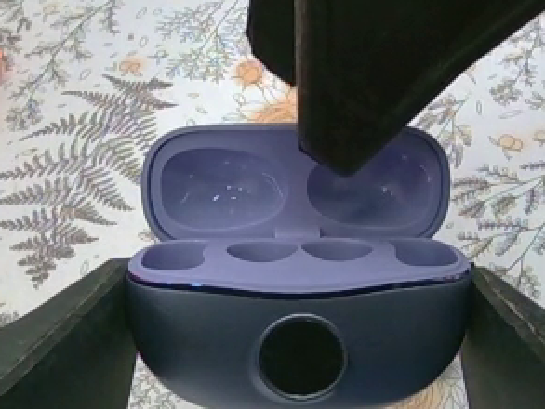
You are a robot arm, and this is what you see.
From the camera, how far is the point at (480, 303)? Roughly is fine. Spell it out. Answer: One hundred twenty-eight millimetres
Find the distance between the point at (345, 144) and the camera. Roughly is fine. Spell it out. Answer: One hundred twenty-seven millimetres
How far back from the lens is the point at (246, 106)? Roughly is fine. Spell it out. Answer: Four hundred forty-seven millimetres
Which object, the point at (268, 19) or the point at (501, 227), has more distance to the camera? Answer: The point at (501, 227)
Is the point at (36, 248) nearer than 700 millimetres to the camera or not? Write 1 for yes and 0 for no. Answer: 1
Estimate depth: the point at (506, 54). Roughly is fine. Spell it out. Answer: Four hundred fifty-one millimetres
